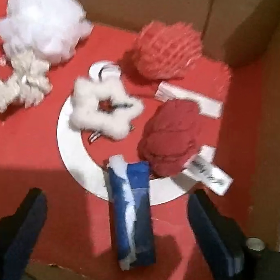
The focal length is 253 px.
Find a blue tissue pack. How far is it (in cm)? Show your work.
Pixel: (132, 215)
Edges: (112, 214), (151, 210)
Apparent size = √((151 − 112)² + (214 − 210)²) = 39 px
True size ≈ 2.6 cm
Distance from the camera = focal length × true size / apparent size = 253 × 2.6 / 39 = 16.9 cm
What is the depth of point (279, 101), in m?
0.158
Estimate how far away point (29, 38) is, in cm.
20.9
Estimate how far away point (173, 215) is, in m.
0.174
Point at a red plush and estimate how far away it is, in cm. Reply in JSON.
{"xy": [173, 135], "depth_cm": 17.5}
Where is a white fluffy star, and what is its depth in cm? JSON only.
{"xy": [103, 108], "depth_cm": 21.6}
